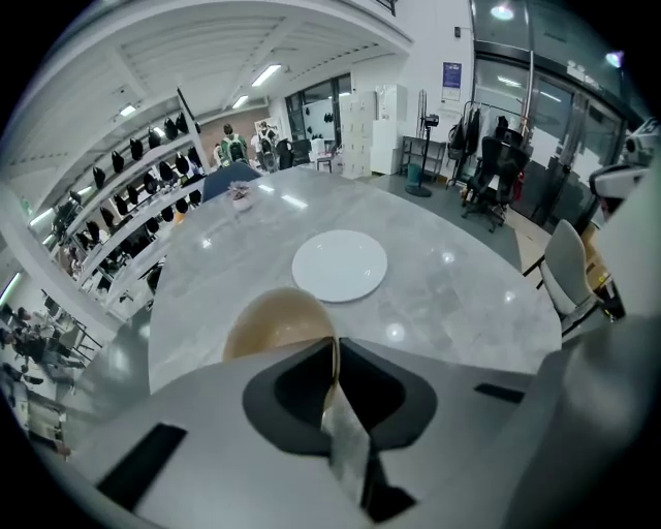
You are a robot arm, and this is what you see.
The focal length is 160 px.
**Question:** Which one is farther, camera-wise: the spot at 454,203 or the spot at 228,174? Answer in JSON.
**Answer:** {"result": "spot at 454,203"}

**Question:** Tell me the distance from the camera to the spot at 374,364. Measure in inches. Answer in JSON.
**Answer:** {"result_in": 3}

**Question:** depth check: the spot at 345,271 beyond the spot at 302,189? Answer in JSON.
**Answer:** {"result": false}

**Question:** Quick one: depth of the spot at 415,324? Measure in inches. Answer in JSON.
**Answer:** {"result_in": 7}

